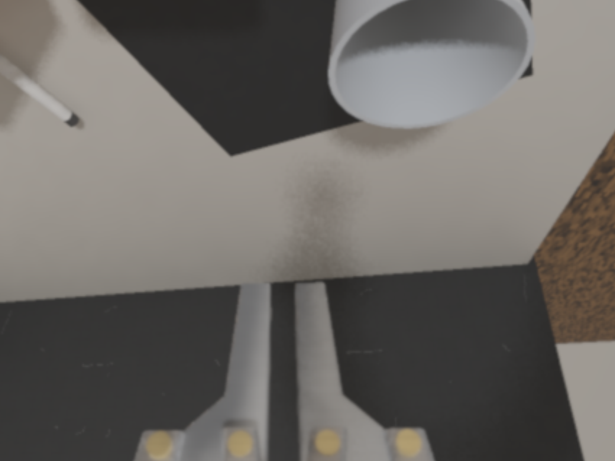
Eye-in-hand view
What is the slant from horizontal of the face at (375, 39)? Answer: 82°.
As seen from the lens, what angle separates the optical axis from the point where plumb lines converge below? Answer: 65°.
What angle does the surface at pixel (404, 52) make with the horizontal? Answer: 82°.
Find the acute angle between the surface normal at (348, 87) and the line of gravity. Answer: 82°.
